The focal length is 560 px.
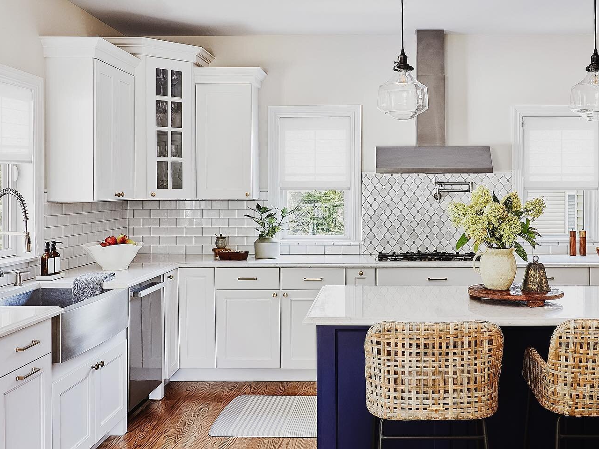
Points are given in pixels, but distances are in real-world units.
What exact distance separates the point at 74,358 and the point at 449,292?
190cm

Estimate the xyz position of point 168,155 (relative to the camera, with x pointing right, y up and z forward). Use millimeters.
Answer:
(-1016, 535, 4346)

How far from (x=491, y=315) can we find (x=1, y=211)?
288 cm

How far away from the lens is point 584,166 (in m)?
4.66

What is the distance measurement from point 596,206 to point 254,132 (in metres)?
2.97

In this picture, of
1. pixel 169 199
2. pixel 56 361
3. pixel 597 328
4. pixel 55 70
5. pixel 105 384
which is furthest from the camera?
pixel 169 199

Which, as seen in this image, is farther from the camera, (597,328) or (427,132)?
(427,132)

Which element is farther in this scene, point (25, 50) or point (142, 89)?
point (142, 89)

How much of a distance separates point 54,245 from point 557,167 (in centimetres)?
394

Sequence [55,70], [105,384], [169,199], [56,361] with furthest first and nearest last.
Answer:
[169,199]
[55,70]
[105,384]
[56,361]

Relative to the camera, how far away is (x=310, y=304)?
13.7 ft

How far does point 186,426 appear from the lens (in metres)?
3.48

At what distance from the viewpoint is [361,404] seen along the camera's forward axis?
2422 millimetres

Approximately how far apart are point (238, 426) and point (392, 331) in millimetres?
1868

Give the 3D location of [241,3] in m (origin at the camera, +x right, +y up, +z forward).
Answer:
(-0.41, 1.56, 3.94)

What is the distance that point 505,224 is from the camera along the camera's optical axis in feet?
8.16

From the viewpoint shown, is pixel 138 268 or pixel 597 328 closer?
pixel 597 328

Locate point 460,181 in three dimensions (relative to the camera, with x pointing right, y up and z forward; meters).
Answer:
(1.36, 0.36, 4.69)

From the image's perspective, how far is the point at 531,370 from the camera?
2193 mm

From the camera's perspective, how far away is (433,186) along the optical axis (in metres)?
4.70

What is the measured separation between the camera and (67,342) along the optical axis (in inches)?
103

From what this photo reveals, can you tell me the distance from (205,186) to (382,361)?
2781 millimetres

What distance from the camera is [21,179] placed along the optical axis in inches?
136
